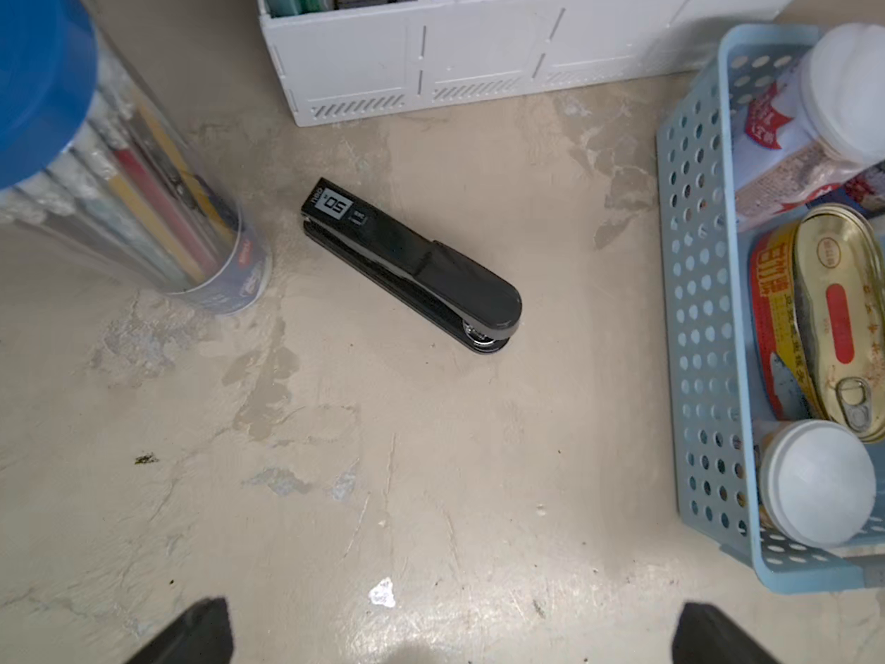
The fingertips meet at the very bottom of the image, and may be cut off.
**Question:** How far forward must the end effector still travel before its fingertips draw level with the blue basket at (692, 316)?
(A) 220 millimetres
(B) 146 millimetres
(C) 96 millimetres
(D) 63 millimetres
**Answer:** A

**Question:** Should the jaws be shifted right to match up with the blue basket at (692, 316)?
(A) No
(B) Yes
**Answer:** B

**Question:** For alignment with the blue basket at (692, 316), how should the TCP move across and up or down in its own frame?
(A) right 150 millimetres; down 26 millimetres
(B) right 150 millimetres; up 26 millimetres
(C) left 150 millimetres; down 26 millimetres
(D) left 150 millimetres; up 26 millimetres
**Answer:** A

